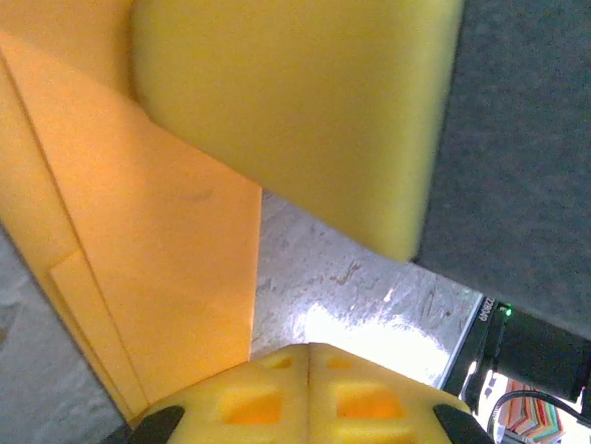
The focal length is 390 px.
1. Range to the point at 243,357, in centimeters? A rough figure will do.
8 cm.
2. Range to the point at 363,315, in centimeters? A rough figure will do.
13 cm.
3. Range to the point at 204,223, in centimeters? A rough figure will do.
7 cm.
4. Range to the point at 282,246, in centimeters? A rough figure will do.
9 cm.
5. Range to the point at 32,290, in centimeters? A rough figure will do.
5 cm.
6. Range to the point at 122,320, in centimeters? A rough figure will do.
6 cm.
